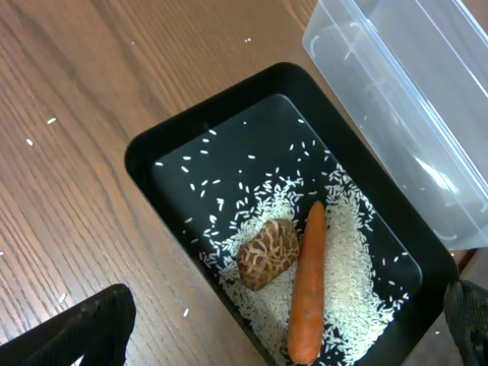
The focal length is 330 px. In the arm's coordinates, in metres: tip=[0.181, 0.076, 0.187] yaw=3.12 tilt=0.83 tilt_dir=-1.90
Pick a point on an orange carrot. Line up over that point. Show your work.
Orange carrot: at (307, 280)
Where the gripper would land: (213, 294)
Gap right in the picture: about 0.074 m
Gap up in the picture: about 0.014 m
Picture right, in the arm's axes = (cos(yaw), sin(yaw)) = (cos(3.12), sin(3.12)) = (-1.000, 0.022)
Picture up, in the arm's axes = (-sin(yaw), cos(yaw)) = (-0.022, -1.000)
Move = gap right * picture right + gap up * picture up = 0.074 * (-1.000, 0.022) + 0.014 * (-0.022, -1.000) = (-0.074, -0.012) m
New position = tip + move = (0.181, 0.076) + (-0.074, -0.012) = (0.107, 0.064) m
Distance to move = sqrt((-0.074)^2 + (-0.012)^2) = 0.075 m
Lined up before moving (within 0.02 m)? 0.075 >= 0.02, so no
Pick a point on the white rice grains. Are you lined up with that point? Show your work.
White rice grains: at (355, 275)
Where the gripper would land: (213, 294)
Gap right in the picture: about 0.131 m
Gap up in the picture: about 0.020 m
Picture right, in the arm's axes = (cos(yaw), sin(yaw)) = (cos(3.12), sin(3.12)) = (-1.000, 0.022)
Picture up, in the arm's axes = (-sin(yaw), cos(yaw)) = (-0.022, -1.000)
Move = gap right * picture right + gap up * picture up = 0.131 * (-1.000, 0.022) + 0.020 * (-0.022, -1.000) = (-0.131, -0.017) m
New position = tip + move = (0.181, 0.076) + (-0.131, -0.017) = (0.050, 0.059) m
Distance to move = sqrt((-0.131)^2 + (-0.017)^2) = 0.132 m
Lined up (within 0.02 m)? 0.132 >= 0.02, so no
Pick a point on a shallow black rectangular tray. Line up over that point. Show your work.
Shallow black rectangular tray: at (167, 162)
Where the gripper would land: (213, 294)
Gap right in the picture: about -0.049 m
Gap up in the picture: about 0.112 m
Picture right, in the arm's axes = (cos(yaw), sin(yaw)) = (cos(3.12), sin(3.12)) = (-1.000, 0.022)
Picture up, in the arm's axes = (-sin(yaw), cos(yaw)) = (-0.022, -1.000)
Move = gap right * picture right + gap up * picture up = -0.049 * (-1.000, 0.022) + 0.112 * (-0.022, -1.000) = (0.047, -0.113) m
New position = tip + move = (0.181, 0.076) + (0.047, -0.113) = (0.228, -0.037) m
Distance to move = sqrt(0.047^2 + (-0.113)^2) = 0.122 m
Lined up before moving (within 0.02 m)? 0.122 >= 0.02, so no
